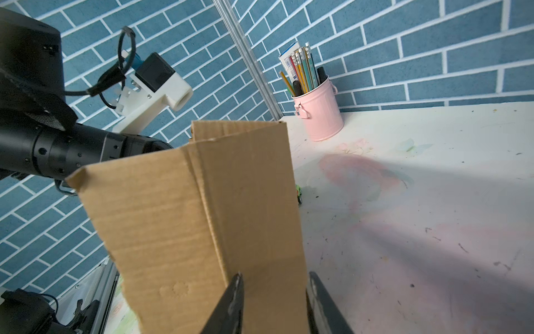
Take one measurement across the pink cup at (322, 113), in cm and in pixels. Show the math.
True size ≈ 11.5 cm
Opposite edges: (310, 91), (335, 134)
Apparent size = sqrt((335 - 310)^2 + (134 - 91)^2) = 50 px
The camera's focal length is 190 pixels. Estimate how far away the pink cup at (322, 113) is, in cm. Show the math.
Distance = focal length * true size / apparent size = 190 * 11.5 / 50 = 43.7 cm
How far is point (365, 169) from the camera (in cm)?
33.0
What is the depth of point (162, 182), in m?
0.08
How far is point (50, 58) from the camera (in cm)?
15.6
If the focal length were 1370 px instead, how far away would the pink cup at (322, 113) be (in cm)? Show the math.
Distance = focal length * true size / apparent size = 1370 * 11.5 / 50 = 315.1 cm
